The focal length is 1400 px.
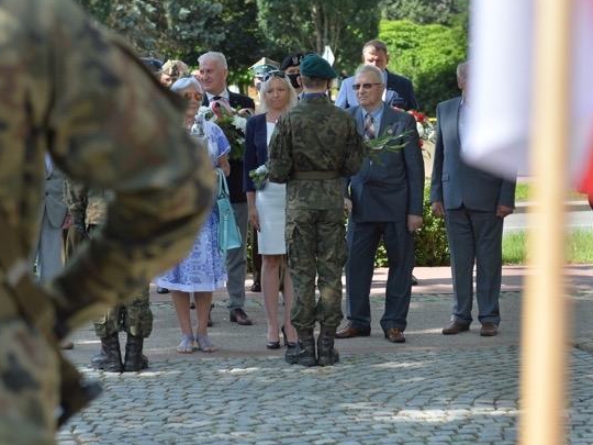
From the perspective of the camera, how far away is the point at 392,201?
1084cm

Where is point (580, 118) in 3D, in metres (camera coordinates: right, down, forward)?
(0.51, -0.19, 2.51)

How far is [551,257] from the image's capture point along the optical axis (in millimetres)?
2336

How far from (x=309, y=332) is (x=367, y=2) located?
55.0 meters

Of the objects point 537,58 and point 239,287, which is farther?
point 239,287

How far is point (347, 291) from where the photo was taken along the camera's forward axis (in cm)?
1121

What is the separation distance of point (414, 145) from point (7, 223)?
346 inches

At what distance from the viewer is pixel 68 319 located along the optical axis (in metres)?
2.57

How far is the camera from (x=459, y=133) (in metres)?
11.2

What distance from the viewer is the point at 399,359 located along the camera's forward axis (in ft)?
32.5

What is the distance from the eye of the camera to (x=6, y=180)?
7.60ft

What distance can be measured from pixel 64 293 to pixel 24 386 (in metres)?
0.31

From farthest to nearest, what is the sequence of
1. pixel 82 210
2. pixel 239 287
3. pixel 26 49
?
pixel 239 287
pixel 82 210
pixel 26 49

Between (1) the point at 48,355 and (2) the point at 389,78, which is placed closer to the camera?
(1) the point at 48,355

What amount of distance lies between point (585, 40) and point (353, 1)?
61260 millimetres

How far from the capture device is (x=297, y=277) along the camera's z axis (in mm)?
9624

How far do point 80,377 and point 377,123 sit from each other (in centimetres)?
829

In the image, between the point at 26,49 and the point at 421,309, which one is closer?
the point at 26,49

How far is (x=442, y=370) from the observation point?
30.9 ft

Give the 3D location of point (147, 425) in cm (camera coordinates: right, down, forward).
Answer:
(-81, 111, 770)

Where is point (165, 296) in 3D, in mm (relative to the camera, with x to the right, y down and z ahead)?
(-1278, 716, 13671)

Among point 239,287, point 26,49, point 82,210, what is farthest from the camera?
point 239,287

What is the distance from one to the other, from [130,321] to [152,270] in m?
6.85
